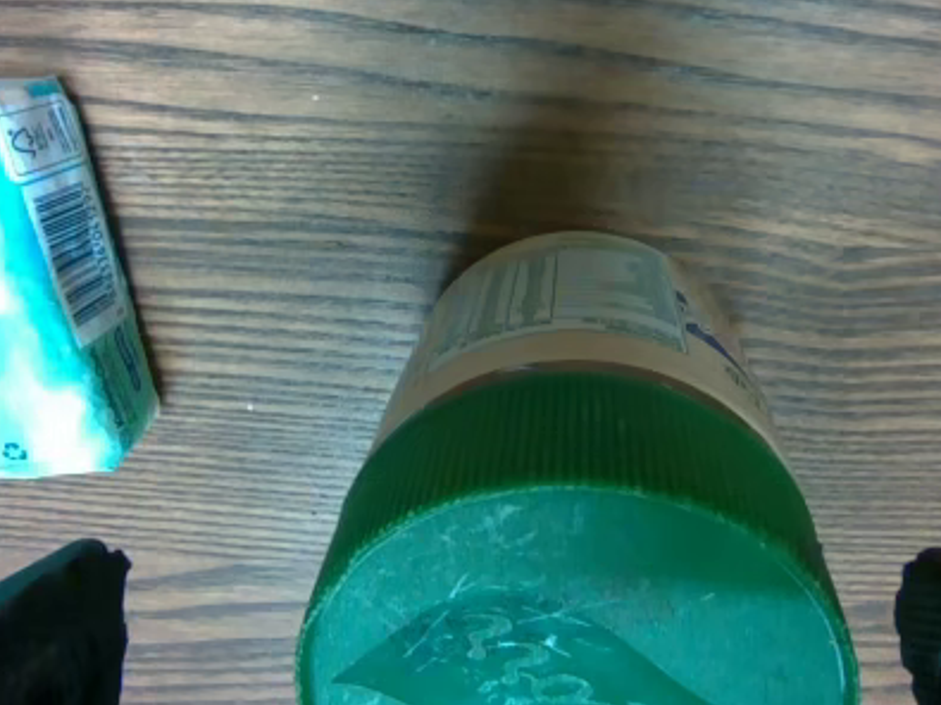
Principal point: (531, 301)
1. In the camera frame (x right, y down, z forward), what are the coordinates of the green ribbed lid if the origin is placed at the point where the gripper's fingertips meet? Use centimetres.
(0.4, -0.6, -1.6)
